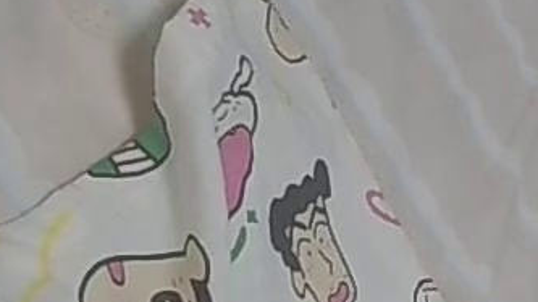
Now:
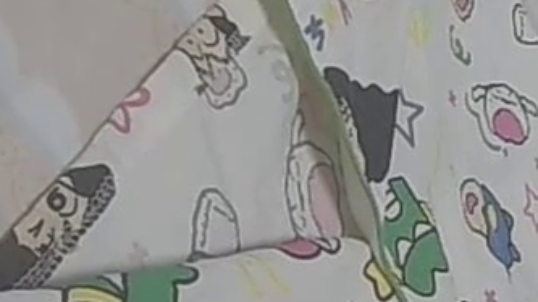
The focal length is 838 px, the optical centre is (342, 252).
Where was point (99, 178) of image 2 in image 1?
out of view
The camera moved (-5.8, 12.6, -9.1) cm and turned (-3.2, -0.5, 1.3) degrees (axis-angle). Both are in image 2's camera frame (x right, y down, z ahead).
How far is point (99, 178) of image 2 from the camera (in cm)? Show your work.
Match in image 1: out of view, so can't triangulate
Depth by eye: about 23.6 cm
